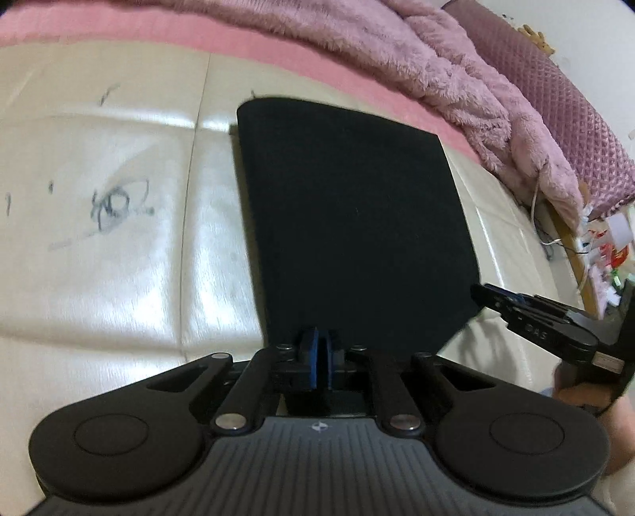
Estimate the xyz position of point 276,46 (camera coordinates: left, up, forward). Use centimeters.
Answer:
(5.9, 30.5, 32.6)

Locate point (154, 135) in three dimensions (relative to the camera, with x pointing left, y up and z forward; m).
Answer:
(0.129, 0.101, 0.189)

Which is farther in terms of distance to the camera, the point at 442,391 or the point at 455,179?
the point at 455,179

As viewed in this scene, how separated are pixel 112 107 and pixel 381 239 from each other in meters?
0.25

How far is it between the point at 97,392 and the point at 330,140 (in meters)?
0.24

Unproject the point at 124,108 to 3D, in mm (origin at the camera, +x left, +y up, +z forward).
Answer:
(165, 133, 184)

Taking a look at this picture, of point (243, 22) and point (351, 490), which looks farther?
point (243, 22)

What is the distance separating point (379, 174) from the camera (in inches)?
9.88

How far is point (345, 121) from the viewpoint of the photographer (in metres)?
0.25

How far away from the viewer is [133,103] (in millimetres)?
190

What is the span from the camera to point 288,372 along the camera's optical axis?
9.7 cm

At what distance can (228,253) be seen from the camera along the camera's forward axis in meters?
0.18

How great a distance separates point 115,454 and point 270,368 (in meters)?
0.06

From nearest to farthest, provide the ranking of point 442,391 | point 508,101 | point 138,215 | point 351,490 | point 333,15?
point 351,490
point 442,391
point 138,215
point 333,15
point 508,101

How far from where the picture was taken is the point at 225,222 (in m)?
0.19

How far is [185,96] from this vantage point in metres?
0.22

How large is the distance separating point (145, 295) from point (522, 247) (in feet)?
2.01

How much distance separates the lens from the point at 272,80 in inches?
11.76

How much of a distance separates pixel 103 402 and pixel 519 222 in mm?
715

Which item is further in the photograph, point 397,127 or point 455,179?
point 455,179

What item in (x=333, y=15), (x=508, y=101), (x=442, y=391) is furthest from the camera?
(x=508, y=101)

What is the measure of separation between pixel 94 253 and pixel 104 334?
0.05 metres

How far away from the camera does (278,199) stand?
19.4 cm
